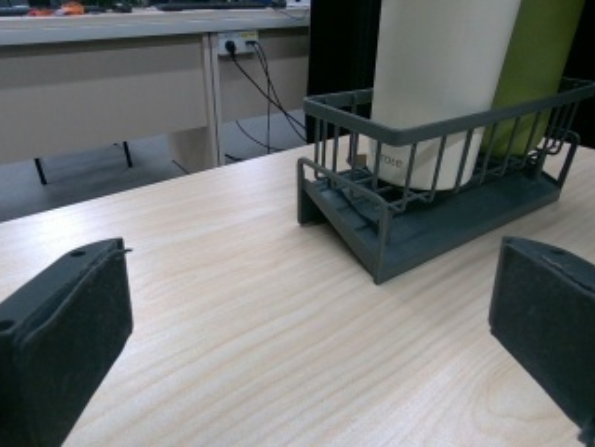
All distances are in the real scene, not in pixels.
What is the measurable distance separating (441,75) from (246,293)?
0.182 metres

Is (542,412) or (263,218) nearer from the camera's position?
(542,412)

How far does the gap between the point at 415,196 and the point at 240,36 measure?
57.45 inches

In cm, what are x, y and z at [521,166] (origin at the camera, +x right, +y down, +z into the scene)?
(20.2, -5.1, 37.4)

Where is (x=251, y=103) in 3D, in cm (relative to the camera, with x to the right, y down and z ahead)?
(-19.5, -50.7, 169.8)

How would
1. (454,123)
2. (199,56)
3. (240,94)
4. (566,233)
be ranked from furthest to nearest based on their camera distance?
1. (240,94)
2. (199,56)
3. (566,233)
4. (454,123)

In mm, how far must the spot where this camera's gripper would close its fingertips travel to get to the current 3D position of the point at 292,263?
181

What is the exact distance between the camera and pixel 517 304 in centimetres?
9.0

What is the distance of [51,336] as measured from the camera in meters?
0.061

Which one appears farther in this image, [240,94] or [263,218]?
[240,94]

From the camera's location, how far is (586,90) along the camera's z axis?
12.85 inches

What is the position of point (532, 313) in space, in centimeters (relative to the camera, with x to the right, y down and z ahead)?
(4.8, 1.8, 8.4)

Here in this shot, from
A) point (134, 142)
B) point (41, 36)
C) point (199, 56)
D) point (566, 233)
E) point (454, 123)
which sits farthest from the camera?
point (134, 142)

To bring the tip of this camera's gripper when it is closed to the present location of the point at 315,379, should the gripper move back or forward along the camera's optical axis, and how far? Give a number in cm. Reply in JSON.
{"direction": "forward", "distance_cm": 9.1}

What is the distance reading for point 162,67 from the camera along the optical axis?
1427mm

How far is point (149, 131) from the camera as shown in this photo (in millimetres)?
1507

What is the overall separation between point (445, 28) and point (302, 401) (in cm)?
21.9

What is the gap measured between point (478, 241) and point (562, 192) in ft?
0.503

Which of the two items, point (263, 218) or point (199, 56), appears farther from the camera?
point (199, 56)

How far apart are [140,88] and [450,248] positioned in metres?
1.390

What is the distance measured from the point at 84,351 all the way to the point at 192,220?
0.921ft

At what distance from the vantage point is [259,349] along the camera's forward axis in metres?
0.221

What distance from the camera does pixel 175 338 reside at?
0.227 meters

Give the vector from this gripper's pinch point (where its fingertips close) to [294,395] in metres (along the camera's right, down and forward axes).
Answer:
(-0.006, 0.076, 0.082)

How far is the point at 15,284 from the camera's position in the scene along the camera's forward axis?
265 millimetres

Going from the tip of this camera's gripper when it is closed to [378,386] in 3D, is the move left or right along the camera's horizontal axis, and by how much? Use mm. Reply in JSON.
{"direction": "right", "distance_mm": 36}

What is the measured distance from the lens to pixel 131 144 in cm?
236.4
